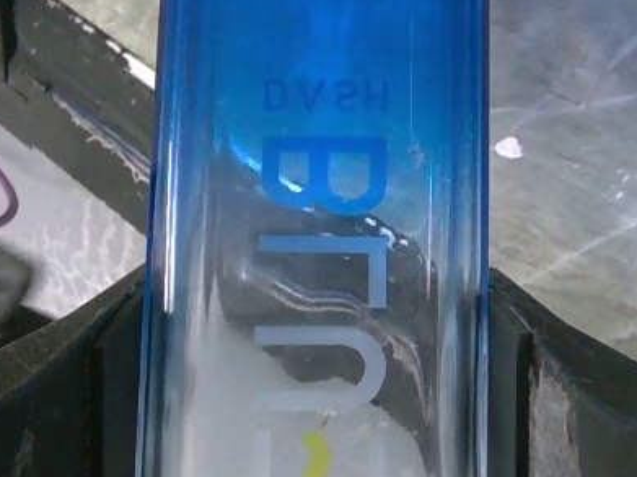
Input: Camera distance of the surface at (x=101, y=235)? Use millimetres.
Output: about 487 mm
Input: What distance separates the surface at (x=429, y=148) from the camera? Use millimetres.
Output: about 118 mm
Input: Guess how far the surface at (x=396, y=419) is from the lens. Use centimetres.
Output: about 11.5 cm
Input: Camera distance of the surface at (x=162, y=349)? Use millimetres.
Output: about 118 mm
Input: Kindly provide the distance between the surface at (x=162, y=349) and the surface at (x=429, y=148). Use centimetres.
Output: about 5.5 cm
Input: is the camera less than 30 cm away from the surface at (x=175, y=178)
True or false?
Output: true
